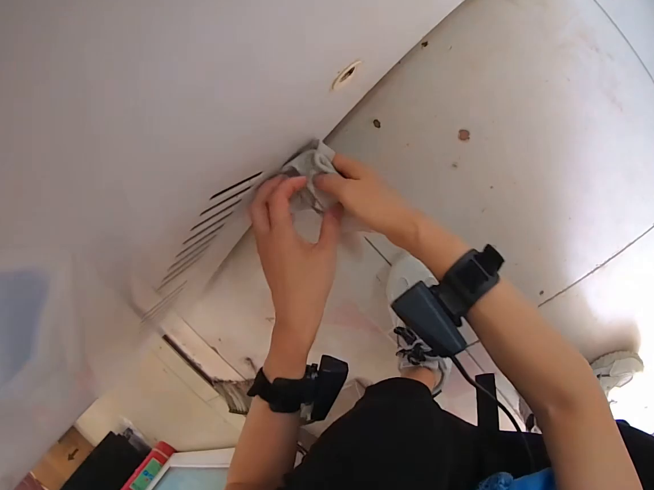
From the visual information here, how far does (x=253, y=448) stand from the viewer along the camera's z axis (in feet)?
0.96

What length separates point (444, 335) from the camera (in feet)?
0.90

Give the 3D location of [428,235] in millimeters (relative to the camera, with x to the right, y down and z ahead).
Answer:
(86, -10, 291)

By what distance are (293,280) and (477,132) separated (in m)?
0.30

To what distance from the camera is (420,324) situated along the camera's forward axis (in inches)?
11.25

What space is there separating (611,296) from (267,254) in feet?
1.64

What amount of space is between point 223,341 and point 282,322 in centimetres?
50.4

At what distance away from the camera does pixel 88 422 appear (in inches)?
59.34

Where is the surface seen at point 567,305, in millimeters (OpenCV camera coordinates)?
(369, 81, 438)

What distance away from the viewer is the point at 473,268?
0.27 metres

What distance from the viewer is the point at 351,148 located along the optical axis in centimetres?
47.8

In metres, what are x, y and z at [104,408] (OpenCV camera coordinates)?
(-1.099, 0.777, 1.329)

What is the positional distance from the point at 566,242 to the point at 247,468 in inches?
19.27

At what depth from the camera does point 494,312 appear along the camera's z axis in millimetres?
257

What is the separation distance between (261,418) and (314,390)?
0.07 meters

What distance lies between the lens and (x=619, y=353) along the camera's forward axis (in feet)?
1.35

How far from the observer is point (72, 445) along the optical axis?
201.8 centimetres
